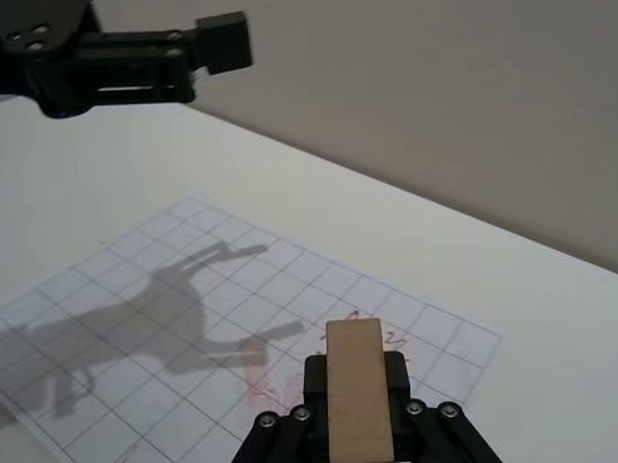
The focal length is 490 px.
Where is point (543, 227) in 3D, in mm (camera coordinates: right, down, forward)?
(183, -4, 371)

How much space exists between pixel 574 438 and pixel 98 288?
324 millimetres

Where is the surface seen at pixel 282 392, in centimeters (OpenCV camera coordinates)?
(-1.5, 9.4, 28.8)

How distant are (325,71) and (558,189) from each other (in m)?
0.227

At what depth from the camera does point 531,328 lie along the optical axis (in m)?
0.309

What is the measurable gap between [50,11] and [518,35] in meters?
0.276

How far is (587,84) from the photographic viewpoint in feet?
1.005

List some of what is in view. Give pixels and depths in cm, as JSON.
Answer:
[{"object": "stamp", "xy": [355, 396], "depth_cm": 14.2}, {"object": "gridded sheet", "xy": [144, 318], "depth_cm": 34.0}]

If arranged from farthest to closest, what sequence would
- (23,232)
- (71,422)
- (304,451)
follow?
(23,232) > (71,422) > (304,451)

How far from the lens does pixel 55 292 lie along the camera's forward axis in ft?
1.198

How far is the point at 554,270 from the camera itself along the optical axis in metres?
0.348

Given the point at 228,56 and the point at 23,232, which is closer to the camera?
the point at 228,56

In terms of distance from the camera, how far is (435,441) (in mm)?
128

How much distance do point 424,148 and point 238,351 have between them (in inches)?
8.97

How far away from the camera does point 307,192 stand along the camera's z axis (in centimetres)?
43.7

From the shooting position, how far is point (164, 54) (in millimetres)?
187

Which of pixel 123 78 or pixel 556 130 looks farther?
pixel 556 130

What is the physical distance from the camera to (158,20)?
0.562 metres
